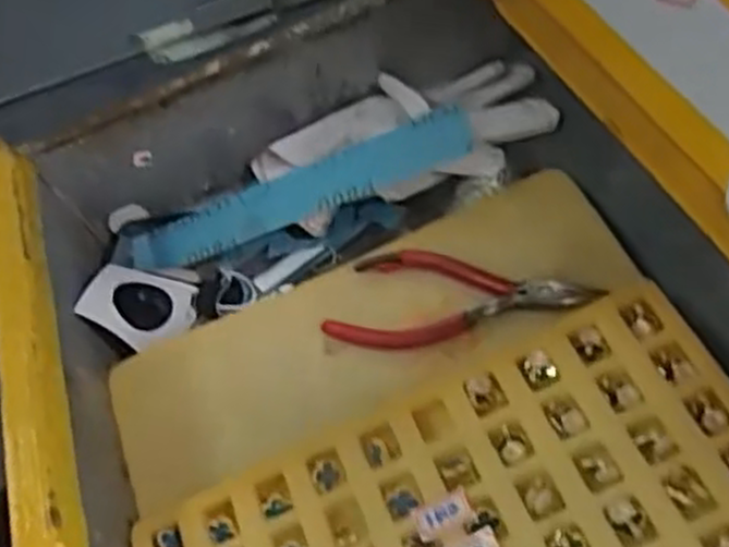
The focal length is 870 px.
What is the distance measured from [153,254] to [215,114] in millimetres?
91

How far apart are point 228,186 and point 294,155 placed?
0.152ft

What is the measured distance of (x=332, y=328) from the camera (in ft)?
1.42

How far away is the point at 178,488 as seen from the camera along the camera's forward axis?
0.40 m

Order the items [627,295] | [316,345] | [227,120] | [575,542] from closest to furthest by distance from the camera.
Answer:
[575,542] → [627,295] → [316,345] → [227,120]

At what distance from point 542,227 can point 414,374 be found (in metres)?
0.10

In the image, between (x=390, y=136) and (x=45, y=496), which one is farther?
(x=390, y=136)

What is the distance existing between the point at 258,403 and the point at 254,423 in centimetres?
1.2

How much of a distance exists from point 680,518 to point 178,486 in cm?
21.6

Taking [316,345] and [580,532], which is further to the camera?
[316,345]

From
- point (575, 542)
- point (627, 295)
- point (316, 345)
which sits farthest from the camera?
point (316, 345)

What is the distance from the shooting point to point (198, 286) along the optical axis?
493 millimetres

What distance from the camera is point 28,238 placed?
1.392ft

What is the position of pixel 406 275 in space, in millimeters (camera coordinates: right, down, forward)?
(22, 1, 443)

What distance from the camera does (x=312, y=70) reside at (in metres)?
0.50

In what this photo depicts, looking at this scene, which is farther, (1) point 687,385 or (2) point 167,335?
(2) point 167,335

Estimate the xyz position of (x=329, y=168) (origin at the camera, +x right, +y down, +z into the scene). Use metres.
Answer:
(-0.019, -0.057, 0.476)

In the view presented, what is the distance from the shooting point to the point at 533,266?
1.412 ft

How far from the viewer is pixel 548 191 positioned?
0.45 meters

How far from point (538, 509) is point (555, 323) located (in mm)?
88

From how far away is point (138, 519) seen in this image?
39.0 cm

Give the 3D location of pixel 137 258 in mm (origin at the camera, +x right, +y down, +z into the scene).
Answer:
(-134, -9, 519)

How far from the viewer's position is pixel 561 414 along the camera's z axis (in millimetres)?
367
